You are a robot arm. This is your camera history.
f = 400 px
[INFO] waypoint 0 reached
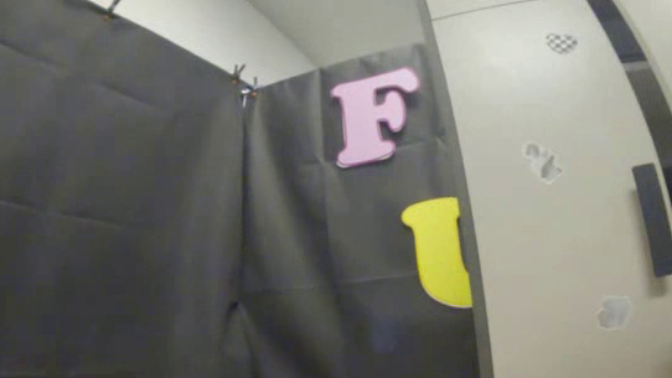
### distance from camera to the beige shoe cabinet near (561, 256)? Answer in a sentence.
The beige shoe cabinet near (561, 256) lies at roughly 42.7 centimeters from the camera.

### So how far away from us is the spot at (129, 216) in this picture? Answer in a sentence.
The distance between the lens and the spot at (129, 216) is 88.1 centimeters.

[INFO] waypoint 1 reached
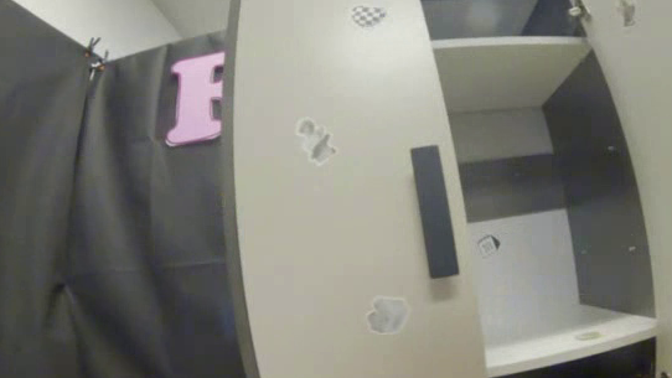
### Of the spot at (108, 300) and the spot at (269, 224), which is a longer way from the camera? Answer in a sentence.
Comparing the spot at (108, 300) with the spot at (269, 224), the object at greater depth is the spot at (108, 300).

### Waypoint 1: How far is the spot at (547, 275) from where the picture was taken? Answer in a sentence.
Along the camera's viewing axis, the spot at (547, 275) is 66.2 centimeters out.

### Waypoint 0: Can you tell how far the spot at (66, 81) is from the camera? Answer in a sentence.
The picture puts the spot at (66, 81) at a depth of 77.4 centimeters.

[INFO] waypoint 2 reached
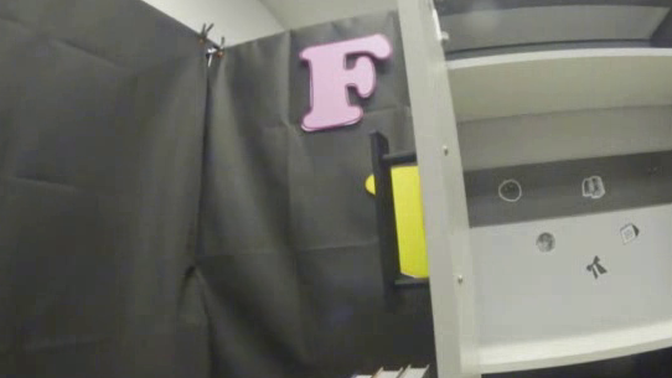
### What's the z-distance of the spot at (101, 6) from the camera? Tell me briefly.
The scene depth at the spot at (101, 6) is 38.7 centimeters.

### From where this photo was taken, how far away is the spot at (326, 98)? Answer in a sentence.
The distance between the lens and the spot at (326, 98) is 47.9 centimeters.

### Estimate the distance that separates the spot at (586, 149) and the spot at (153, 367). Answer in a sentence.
The segment joining the spot at (586, 149) and the spot at (153, 367) has a length of 53.3 centimeters.

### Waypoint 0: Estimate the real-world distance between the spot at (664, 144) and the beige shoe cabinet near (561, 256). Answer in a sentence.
The direct distance between the spot at (664, 144) and the beige shoe cabinet near (561, 256) works out to 22.8 centimeters.

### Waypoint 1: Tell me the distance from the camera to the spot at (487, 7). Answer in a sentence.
The spot at (487, 7) has a depth from the camera of 62.4 centimeters.

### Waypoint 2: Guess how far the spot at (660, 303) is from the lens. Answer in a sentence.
Along the camera's viewing axis, the spot at (660, 303) is 27.8 centimeters out.

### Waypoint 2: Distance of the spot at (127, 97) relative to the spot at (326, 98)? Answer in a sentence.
Measured point to point, the spot at (326, 98) and the spot at (127, 97) are 24.7 centimeters apart.

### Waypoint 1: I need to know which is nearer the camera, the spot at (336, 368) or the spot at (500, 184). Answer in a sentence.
Comparing the spot at (336, 368) with the spot at (500, 184), the nearer to the camera is the spot at (336, 368).

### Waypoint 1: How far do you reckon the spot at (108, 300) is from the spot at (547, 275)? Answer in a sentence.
The segment joining the spot at (108, 300) and the spot at (547, 275) has a length of 111.2 centimeters.

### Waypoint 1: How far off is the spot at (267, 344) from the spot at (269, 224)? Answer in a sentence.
A string stretched from the spot at (269, 224) to the spot at (267, 344) would measure 16.0 centimeters.

